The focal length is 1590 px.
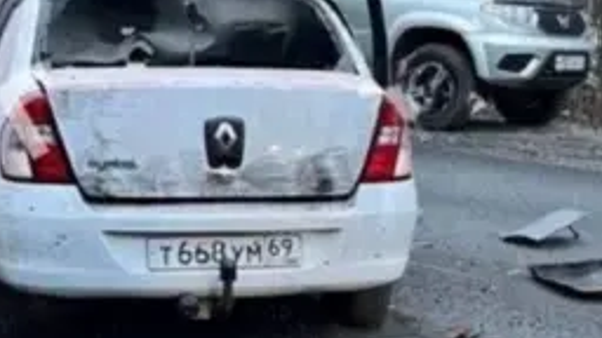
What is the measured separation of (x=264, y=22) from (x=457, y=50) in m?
8.62

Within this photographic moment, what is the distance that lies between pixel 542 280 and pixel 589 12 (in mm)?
10225

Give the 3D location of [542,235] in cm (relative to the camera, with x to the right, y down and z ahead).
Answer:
(143, 40, 941)

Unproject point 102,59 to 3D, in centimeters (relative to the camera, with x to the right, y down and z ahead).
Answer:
(-82, -45, 659)

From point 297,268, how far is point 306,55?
113 centimetres

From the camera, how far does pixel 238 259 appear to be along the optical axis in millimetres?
6159

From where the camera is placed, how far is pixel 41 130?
6.04 metres

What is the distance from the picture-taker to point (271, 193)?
6.20m

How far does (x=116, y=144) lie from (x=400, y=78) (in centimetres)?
984

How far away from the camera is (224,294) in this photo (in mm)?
6167

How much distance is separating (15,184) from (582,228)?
494cm

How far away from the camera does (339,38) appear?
7.01m

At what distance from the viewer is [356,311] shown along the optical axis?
6841mm

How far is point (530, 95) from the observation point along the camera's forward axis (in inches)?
634

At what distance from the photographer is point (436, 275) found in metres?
8.43

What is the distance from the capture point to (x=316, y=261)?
630 centimetres

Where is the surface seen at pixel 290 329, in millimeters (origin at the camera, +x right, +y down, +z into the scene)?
(-47, 714, 7024)
